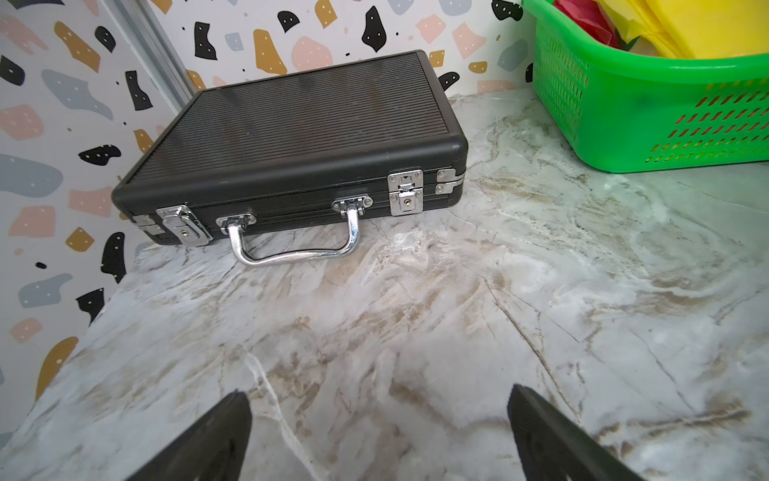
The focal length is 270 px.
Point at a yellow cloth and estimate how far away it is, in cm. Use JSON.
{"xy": [634, 19], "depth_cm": 21.4}
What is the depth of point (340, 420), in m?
0.157
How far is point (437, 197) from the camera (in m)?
0.232
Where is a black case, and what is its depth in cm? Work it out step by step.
Position in the image: (276, 146)
Edge pixels: (129, 172), (459, 125)
Size in the image = √((459 − 129)² + (172 − 125)²) = 333 px
Actual size ≈ 28.2 cm
Distance from the camera = focal length × actual size ÷ size in the image = 270 × 28.2 ÷ 333 = 22.9 cm
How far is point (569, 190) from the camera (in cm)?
24.1
